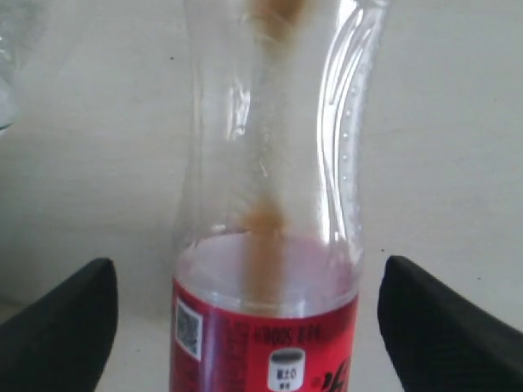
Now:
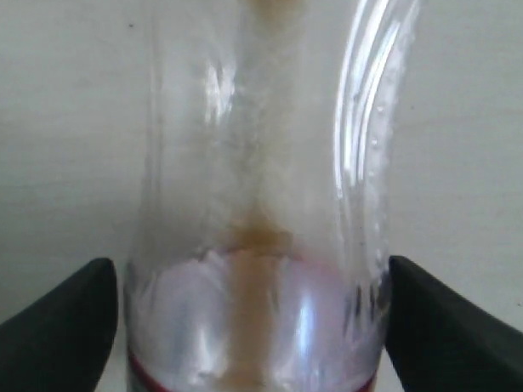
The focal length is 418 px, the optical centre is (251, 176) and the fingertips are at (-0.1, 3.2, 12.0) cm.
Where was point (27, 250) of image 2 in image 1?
[91, 230]
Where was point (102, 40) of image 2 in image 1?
[150, 69]
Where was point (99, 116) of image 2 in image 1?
[147, 125]
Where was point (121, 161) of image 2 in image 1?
[162, 160]
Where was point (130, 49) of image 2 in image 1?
[171, 75]
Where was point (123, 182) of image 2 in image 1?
[163, 177]
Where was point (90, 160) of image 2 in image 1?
[139, 159]
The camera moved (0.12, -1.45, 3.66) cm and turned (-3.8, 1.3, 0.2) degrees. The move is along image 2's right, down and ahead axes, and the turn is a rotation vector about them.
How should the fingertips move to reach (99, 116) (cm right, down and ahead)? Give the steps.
Match in image 1: (147, 125)
Lens distortion: small
Without the rotation = (147, 125) rotated by (3.8, -1.3, -0.2) degrees = (135, 97)
Shift in x = 135 - 99 = 36 px
Pixels from centre = 135 - 251 = -116 px
Depth = (focal length * move right - pixels from centre * move ahead) / shift = (418 * 0.12 - (-116) * 3.66) / 36 = (50.16 - (-424.56)) / 36 = 474.72 / 36 = 13.2 cm
Right of the camera = (x - centre x) * depth / focal length = (99 - 251) * 13.2 / 418 = -4.8 cm
Down from the camera = (y - centre y) * depth / focal length = (116 - 176) * 13.2 / 418 = -1.9 cm
From the fingertips = (right, down, depth) - fingertips = (-4.8, -1.9, 13.2) - (-0.1, 3.2, 12.0) = (-4.7, -5.1, 1.2) cm
Is that point where the fingertips would close? no
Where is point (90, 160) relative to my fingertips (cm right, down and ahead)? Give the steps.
Match in image 1: (139, 159)
Lens distortion: small
Without the rotation = (139, 159) rotated by (3.8, -1.3, -0.2) degrees = (128, 131)
Shift in x = 128 - 90 = 38 px
Pixels from centre = 128 - 251 = -123 px
Depth = (focal length * move right - pixels from centre * move ahead) / shift = (418 * 0.12 - (-123) * 3.66) / 38 = (50.16 - (-450.18)) / 38 = 500.34 / 38 = 13.2 cm
Right of the camera = (x - centre x) * depth / focal length = (90 - 251) * 13.2 / 418 = -5.1 cm
Down from the camera = (y - centre y) * depth / focal length = (160 - 176) * 13.2 / 418 = -0.5 cm
From the fingertips = (right, down, depth) - fingertips = (-5.1, -0.5, 13.2) - (-0.1, 3.2, 12.0) = (-5.0, -3.7, 1.2) cm
Is that point where the fingertips would close? no
